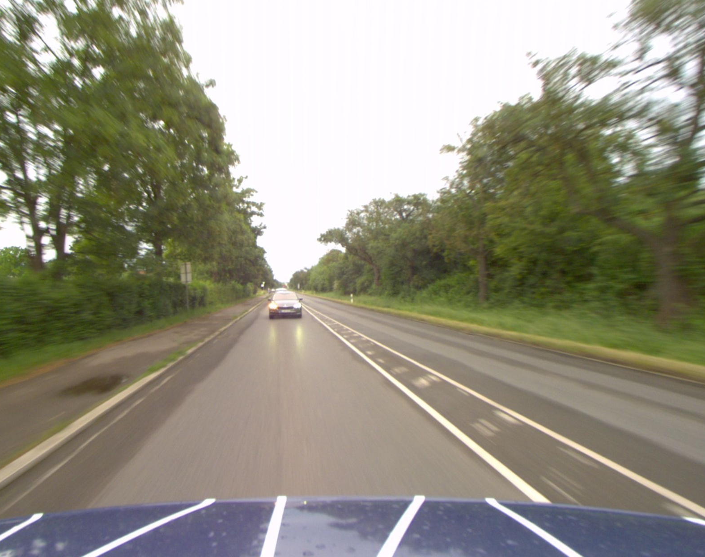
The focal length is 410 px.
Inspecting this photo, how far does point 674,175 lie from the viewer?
10.9 metres

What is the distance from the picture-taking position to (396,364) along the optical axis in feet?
29.4

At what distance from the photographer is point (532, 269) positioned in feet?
69.1

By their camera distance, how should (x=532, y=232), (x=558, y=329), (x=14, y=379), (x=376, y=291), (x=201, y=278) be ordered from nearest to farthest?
1. (x=14, y=379)
2. (x=558, y=329)
3. (x=532, y=232)
4. (x=201, y=278)
5. (x=376, y=291)

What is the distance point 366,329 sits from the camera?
54.5 feet

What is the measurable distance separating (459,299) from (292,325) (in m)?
12.8

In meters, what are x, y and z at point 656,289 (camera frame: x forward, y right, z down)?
(13.95, 8.81, 0.37)

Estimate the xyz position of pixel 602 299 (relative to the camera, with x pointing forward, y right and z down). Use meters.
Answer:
(15.84, 8.37, 0.75)

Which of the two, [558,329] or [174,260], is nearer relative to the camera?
[558,329]

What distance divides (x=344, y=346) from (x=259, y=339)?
3.38 metres

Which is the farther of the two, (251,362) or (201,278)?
(201,278)

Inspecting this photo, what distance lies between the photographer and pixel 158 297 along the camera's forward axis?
18.0 m

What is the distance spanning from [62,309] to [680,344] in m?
15.5

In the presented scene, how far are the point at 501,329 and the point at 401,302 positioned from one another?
15708 mm

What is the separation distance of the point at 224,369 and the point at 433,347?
20.3ft

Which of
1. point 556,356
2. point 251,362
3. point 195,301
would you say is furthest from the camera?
point 195,301

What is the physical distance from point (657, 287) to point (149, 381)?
595 inches

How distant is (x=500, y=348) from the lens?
40.6 feet

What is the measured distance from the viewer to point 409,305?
30484 mm

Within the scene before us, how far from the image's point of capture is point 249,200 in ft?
137

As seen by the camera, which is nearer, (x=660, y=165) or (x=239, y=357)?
(x=239, y=357)

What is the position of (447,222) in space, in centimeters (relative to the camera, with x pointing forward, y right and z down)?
(2486, 512, -320)

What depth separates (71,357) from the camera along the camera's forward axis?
26.8 ft
